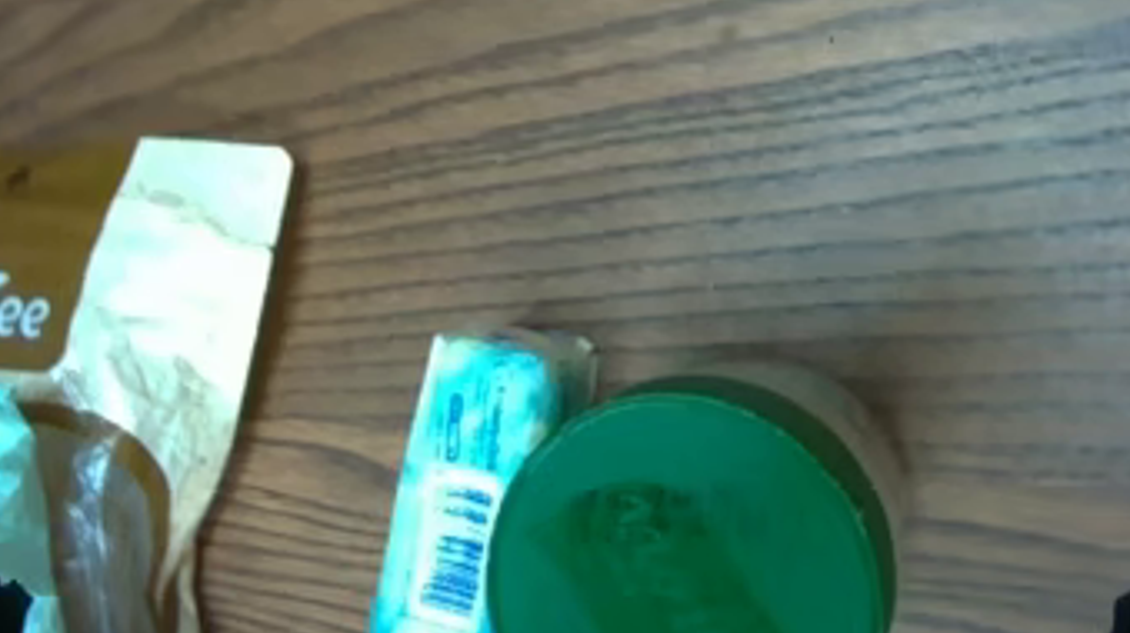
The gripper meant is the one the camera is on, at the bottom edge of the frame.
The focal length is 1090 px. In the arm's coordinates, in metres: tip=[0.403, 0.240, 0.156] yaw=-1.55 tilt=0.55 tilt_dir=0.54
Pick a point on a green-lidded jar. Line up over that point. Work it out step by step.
Green-lidded jar: at (685, 588)
Where the gripper would land: (741, 474)
Gap right in the image ≈ -0.008 m
Gap up in the image ≈ -0.019 m
Image right, in the arm's axes = (cos(yaw), sin(yaw)) = (cos(-1.55), sin(-1.55)) = (0.021, -1.000)
Image up, in the arm's axes = (-sin(yaw), cos(yaw)) = (1.000, 0.021)
Move = gap right × image right + gap up × image up = -0.008 × (0.021, -1.000) + (-0.019) × (1.000, 0.021) = (-0.019, 0.008) m
Target = tip + move = (0.403, 0.240) + (-0.019, 0.008) = (0.384, 0.248) m
Distance to move = √((-0.019)² + 0.008²) = 0.021 m
Lined up before the move (within 0.02 m)? 0.021 ≥ 0.02, so no
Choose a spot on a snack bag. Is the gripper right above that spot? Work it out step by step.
Snack bag: at (38, 358)
Where the gripper would land: (741, 474)
Gap right in the image ≈ -0.180 m
Gap up in the image ≈ 0.010 m
Image right, in the arm's axes = (cos(yaw), sin(yaw)) = (cos(-1.55), sin(-1.55)) = (0.021, -1.000)
Image up, in the arm's axes = (-sin(yaw), cos(yaw)) = (1.000, 0.021)
Move = gap right × image right + gap up × image up = -0.180 × (0.021, -1.000) + 0.010 × (1.000, 0.021) = (0.006, 0.180) m
Target = tip + move = (0.403, 0.240) + (0.006, 0.180) = (0.409, 0.420) m
Distance to move = √(0.006² + 0.180²) = 0.180 m
Lined up (within 0.02 m)? 0.180 ≥ 0.02, so no
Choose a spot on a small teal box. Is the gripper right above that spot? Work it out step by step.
Small teal box: at (465, 511)
Where the gripper would land: (741, 474)
Gap right in the image ≈ -0.062 m
Gap up in the image ≈ -0.018 m
Image right, in the arm's axes = (cos(yaw), sin(yaw)) = (cos(-1.55), sin(-1.55)) = (0.021, -1.000)
Image up, in the arm's axes = (-sin(yaw), cos(yaw)) = (1.000, 0.021)
Move = gap right × image right + gap up × image up = -0.062 × (0.021, -1.000) + (-0.018) × (1.000, 0.021) = (-0.019, 0.062) m
Target = tip + move = (0.403, 0.240) + (-0.019, 0.062) = (0.384, 0.302) m
Distance to move = √((-0.019)² + 0.062²) = 0.065 m
Lined up (within 0.02 m)? 0.065 ≥ 0.02, so no
